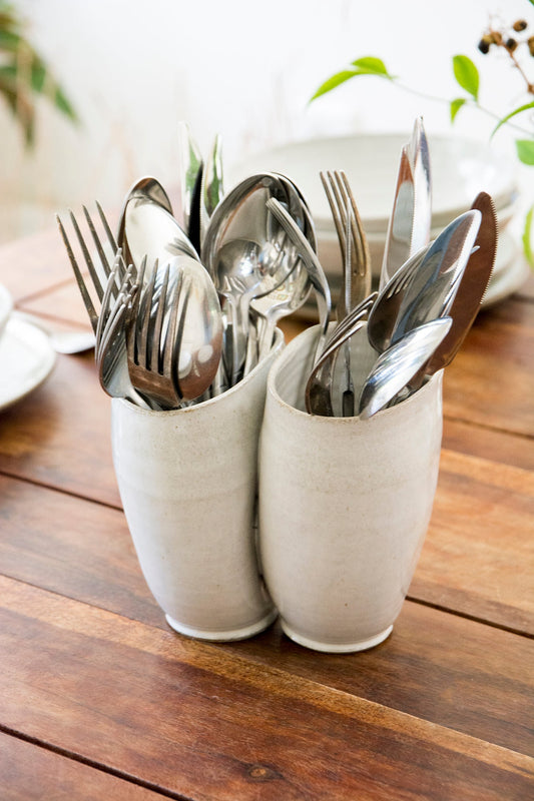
(1) Tell me which of the white bowl near 382,173 and the knife near 465,294 is more distant from the lens. Answer in a sentence.
Solution: The white bowl is deeper.
(2) Looking at this photo, what's the depth of the stainless steel fork near 350,264 in centimetres? Tell me briefly.
Solution: Maybe 63.7 centimeters.
(3) Give me the depth of the ceramic cup near 344,505. I need it in centimetres. Answer in a sentence.
Solution: Its depth is about 59.3 centimeters.
(4) is the spot at 436,627 nearer to camera compared to the spot at 172,285
Solution: nope
(5) For this image, is the spot at 512,652 less than 27 centimeters away from the camera?
Solution: nope
(6) Say the depth of the spot at 395,379. I need it in centimetres. Answer in a sentence.
Solution: It's roughly 55.9 centimeters from the lens.
(7) Q: distance between the ceramic cup near 344,505 and the knife near 465,294 in centimetres? Tell me briefly.
Solution: Roughly 11.3 centimeters in a straight line.
